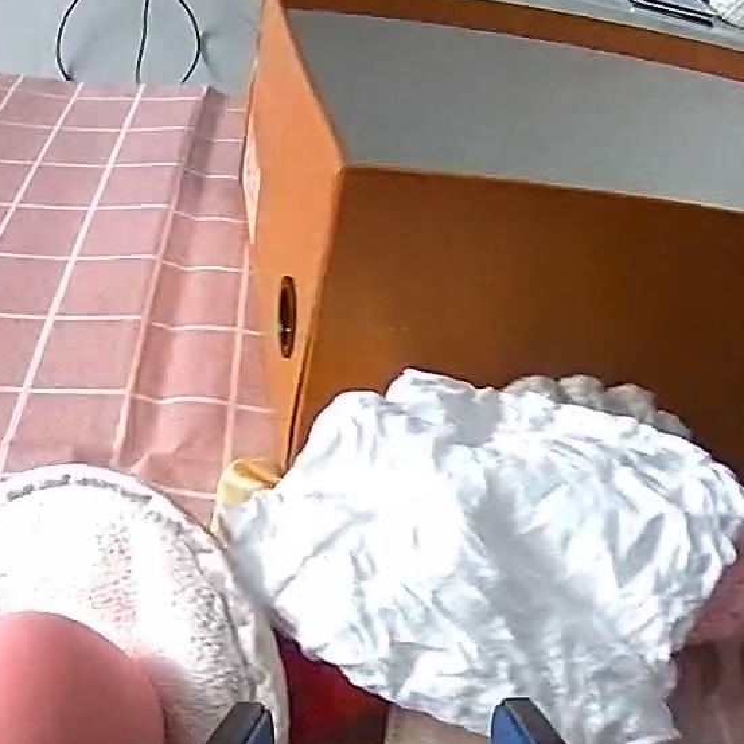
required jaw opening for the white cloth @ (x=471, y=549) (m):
0.104
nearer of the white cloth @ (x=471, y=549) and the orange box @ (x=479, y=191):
white cloth
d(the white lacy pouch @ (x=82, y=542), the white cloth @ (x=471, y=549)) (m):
0.098
